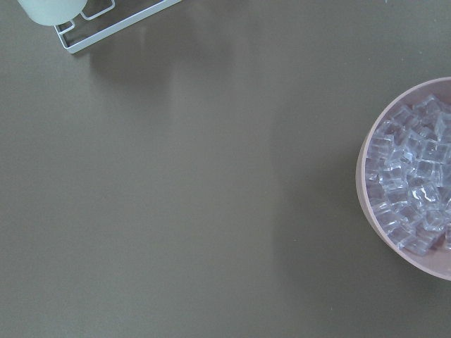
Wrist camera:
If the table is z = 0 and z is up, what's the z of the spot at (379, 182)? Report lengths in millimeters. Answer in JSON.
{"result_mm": 55}
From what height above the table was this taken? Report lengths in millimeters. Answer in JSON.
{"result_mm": 412}
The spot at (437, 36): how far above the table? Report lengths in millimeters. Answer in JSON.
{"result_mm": 0}
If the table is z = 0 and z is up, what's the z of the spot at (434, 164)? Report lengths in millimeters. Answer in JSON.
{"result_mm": 59}
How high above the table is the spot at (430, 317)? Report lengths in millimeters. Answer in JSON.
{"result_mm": 0}
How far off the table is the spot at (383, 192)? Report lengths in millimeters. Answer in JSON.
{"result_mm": 55}
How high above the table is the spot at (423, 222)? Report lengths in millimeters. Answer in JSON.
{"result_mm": 49}
